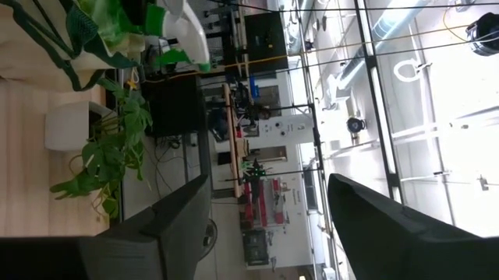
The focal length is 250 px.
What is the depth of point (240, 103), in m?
3.007
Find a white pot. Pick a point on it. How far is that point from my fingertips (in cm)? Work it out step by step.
Where the fingertips would meet: pixel (271, 184), depth: about 10.9 cm
White pot: pixel (66, 119), depth: about 32.6 cm
Forward = object depth - fingertip depth = 32.6 - 10.9 = 21.7 cm
Right of the fingertips: about -24.5 cm
Down from the fingertips: about -4.7 cm
Total distance = sqrt(forward^2 + right^2 + down^2) = sqrt(21.7^2 + (-24.5)^2 + (-4.7)^2) = 33.1 cm
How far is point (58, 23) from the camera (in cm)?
21.2
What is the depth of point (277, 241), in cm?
384.5
